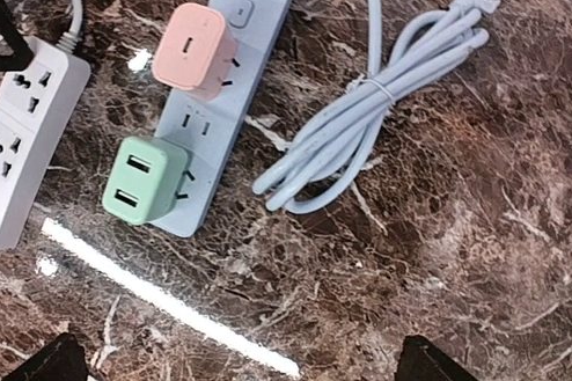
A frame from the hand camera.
If the goal is to get the white power strip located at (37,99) nearer the photo's vertical midline, should I tap its right or left side?
Left.
After applying np.flipud to the image, which would appear higher, the white power strip or the green charger?
The green charger.
From the camera's view, which of the two is not the rightmost: the green charger or the white power strip?
The white power strip.
Is the gripper's left side, from the camera's view, the side facing the green charger?
Yes.
